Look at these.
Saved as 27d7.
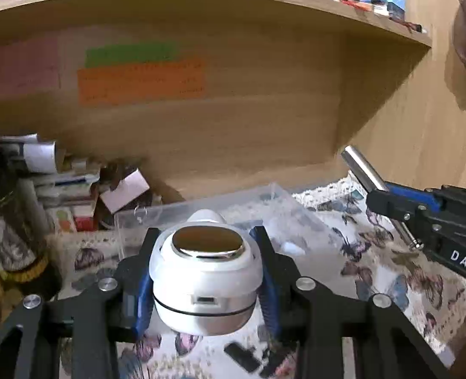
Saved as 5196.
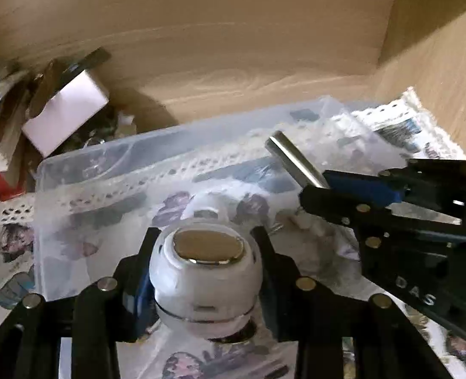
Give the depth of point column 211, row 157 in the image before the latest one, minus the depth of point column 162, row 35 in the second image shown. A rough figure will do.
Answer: 26 cm.
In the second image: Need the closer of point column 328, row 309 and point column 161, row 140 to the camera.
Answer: Point column 328, row 309.
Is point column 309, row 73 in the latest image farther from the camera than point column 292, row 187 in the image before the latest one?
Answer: No.
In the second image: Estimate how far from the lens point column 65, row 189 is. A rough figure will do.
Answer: 17 cm.
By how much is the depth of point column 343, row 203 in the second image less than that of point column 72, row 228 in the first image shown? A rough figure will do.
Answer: 17 cm.
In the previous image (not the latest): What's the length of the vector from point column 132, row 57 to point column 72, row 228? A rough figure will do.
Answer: 27 cm.
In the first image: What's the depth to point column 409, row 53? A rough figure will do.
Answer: 34 cm.
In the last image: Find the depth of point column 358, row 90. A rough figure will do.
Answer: 41 cm.
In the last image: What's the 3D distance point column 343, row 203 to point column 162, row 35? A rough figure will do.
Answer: 22 cm.
